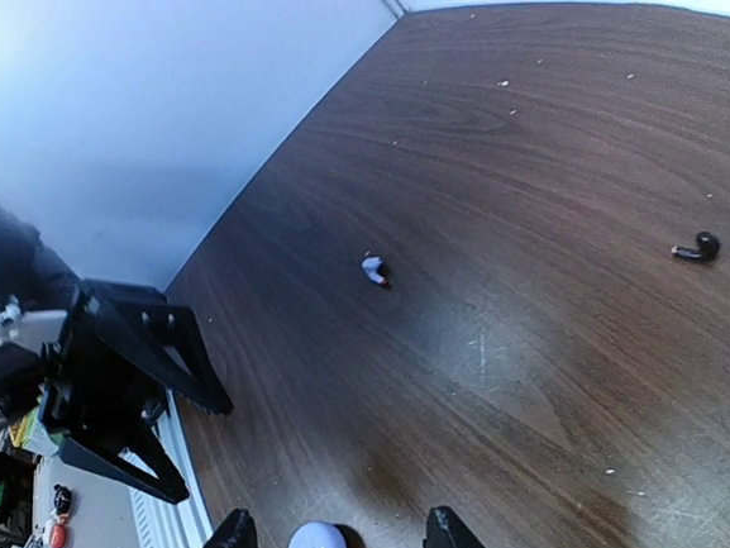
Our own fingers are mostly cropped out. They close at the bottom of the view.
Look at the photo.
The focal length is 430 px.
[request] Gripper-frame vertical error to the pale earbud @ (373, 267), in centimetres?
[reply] 3.5 centimetres down
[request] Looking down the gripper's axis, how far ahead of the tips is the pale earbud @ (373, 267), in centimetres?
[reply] 29.0 centimetres
